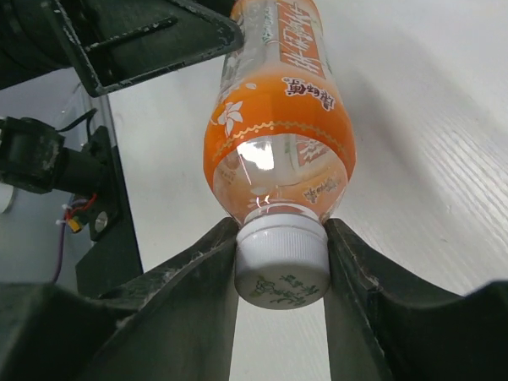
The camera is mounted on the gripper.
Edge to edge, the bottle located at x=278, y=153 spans six centimetres.
